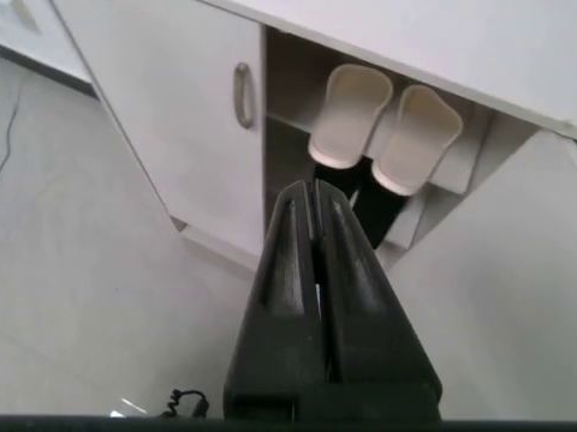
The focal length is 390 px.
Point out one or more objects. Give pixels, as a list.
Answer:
- open door [525, 313]

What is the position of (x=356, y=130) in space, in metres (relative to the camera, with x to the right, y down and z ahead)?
(0.094, -0.122, 0.557)

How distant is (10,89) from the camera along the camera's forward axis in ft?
4.36

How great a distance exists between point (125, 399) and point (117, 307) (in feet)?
0.79

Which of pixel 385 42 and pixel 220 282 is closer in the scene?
pixel 385 42

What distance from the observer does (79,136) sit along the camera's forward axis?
49.95 inches

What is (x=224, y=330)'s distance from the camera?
106.8 centimetres

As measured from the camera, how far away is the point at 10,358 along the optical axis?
1.04m

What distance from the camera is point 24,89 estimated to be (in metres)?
1.33

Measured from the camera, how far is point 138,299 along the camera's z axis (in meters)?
1.09

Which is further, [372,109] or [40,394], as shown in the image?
[40,394]

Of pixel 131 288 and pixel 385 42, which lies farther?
pixel 131 288

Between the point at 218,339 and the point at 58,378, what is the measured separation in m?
0.43

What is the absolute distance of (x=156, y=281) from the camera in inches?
43.63

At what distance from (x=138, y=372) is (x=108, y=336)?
0.430 feet

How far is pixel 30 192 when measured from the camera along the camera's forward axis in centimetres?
120.2

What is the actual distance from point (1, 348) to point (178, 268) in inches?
20.41

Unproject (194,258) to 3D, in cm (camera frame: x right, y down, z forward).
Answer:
(-27.2, 12.1, 111.8)
